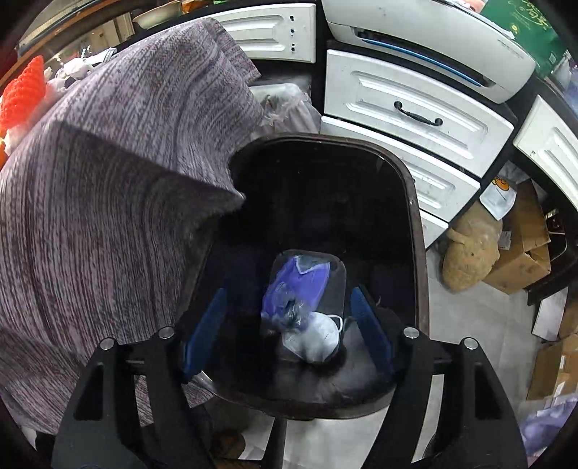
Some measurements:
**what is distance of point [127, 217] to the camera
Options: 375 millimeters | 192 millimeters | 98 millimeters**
98 millimeters

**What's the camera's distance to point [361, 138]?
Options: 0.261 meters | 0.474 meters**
0.474 meters

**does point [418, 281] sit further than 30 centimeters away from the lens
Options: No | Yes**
No

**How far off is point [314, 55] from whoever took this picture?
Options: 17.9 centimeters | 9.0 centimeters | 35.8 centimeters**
35.8 centimeters

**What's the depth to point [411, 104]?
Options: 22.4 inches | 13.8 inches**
13.8 inches

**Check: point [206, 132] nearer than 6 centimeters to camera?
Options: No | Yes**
No

